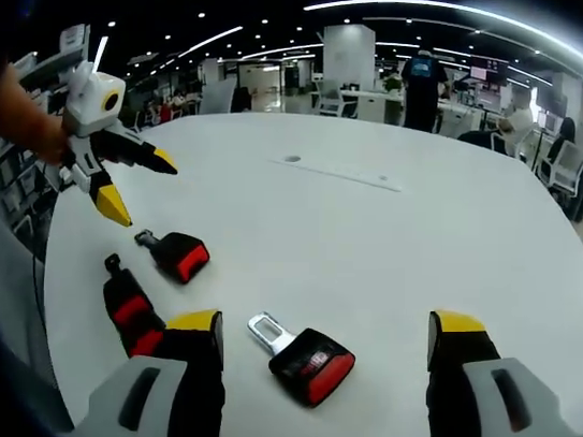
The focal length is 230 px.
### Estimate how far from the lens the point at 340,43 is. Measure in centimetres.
380.9 centimetres

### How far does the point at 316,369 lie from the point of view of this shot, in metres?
0.129 metres

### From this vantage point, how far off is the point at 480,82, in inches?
74.1 inches

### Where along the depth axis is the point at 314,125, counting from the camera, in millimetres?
893 millimetres

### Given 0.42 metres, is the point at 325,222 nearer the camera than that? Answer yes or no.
yes

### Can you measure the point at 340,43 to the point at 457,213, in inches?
206.1 inches

